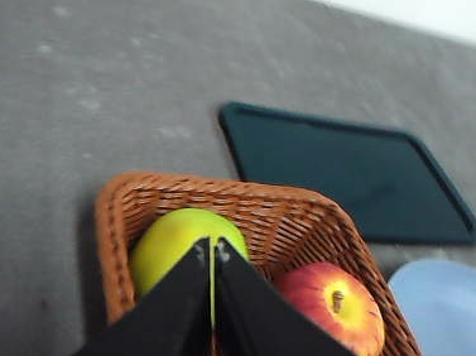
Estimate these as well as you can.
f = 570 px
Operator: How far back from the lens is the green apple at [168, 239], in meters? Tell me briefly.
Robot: That's 0.327 meters.
